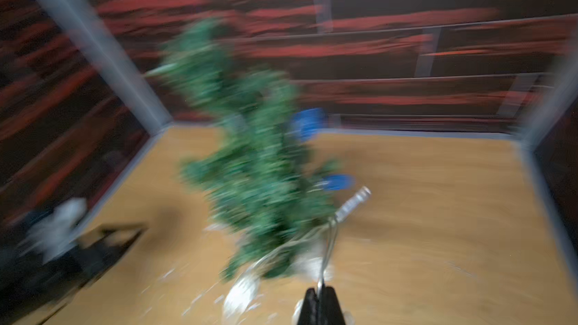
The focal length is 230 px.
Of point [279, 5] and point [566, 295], point [279, 5] is higher.
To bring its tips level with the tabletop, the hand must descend 38cm.
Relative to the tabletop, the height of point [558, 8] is 28cm.
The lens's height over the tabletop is 49cm.
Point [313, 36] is 25cm above the tabletop.
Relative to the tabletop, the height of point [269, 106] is 35cm.
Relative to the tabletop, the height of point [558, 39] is 23cm.
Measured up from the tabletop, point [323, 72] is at 17cm.
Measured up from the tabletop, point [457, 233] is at 0cm.
